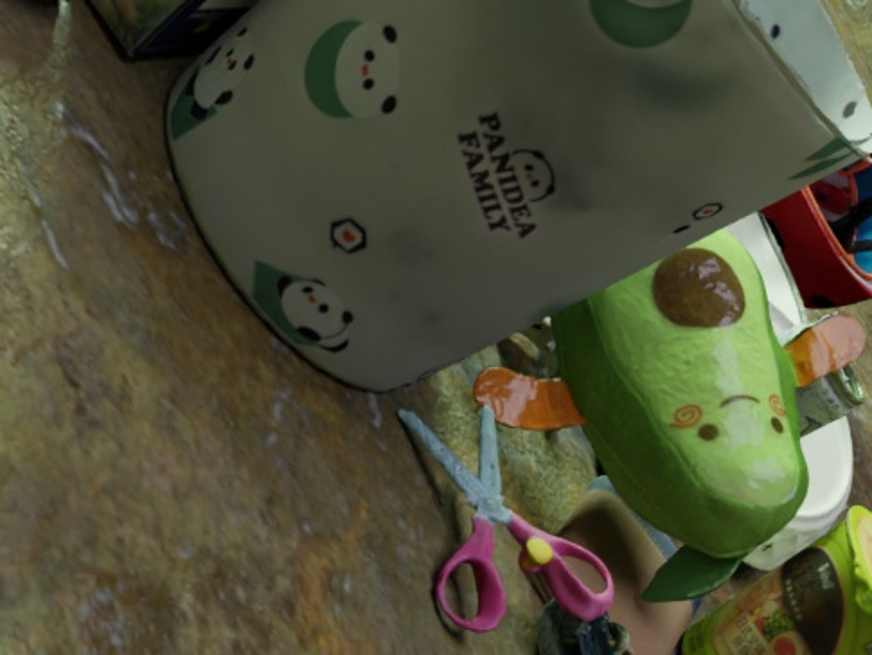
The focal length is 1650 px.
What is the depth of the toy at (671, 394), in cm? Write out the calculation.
Endpoints: (630, 508), (854, 319)
Real size ~ 15.1 cm
Apparent size = sqrt((854 - 630)**2 + (508 - 319)**2) = 293 px
Distance = focal length * real size / apparent size = 1650 * 15.1 / 293 = 85.0 cm
